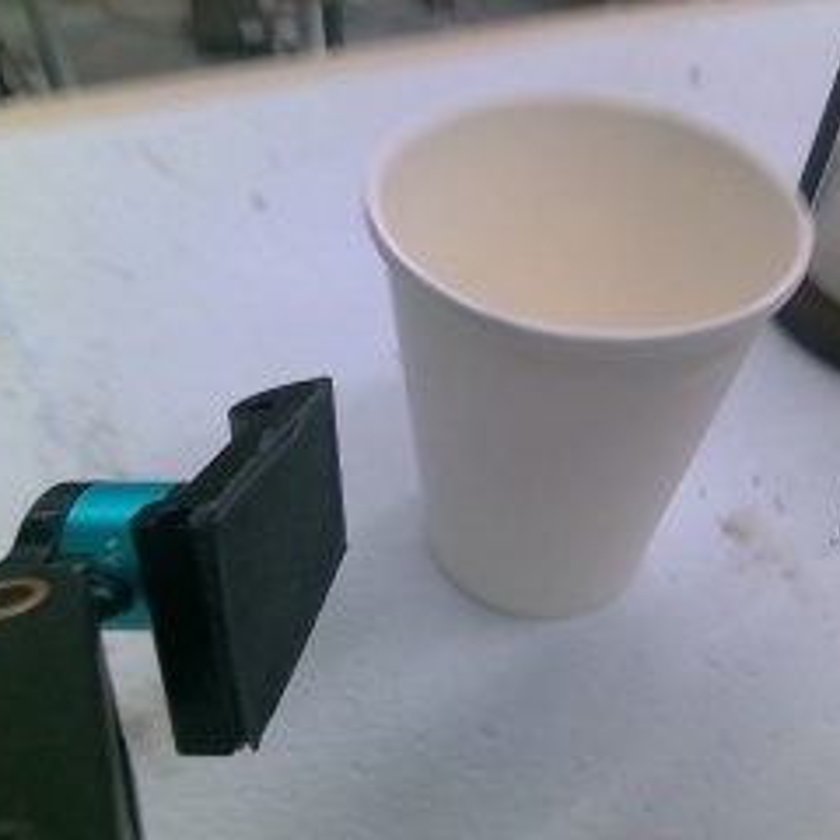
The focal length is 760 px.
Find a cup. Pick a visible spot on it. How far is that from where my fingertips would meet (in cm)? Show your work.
Where the fingertips would meet: at (593, 469), depth ≈ 11.4 cm
Cup: at (582, 351), depth ≈ 10.5 cm
Ahead = object depth - fingertip depth = 10.5 - 11.4 = -0.9 cm
Right of the fingertips ≈ -0.2 cm
Down from the fingertips ≈ -1.7 cm
Straight-line distance = sqrt(ahead^2 + right^2 + down^2) = sqrt((-0.9)^2 + (-0.2)^2 + (-1.7)^2) = 1.9 cm
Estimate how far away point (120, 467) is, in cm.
19.2
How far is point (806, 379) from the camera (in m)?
0.242
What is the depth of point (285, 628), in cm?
8.4
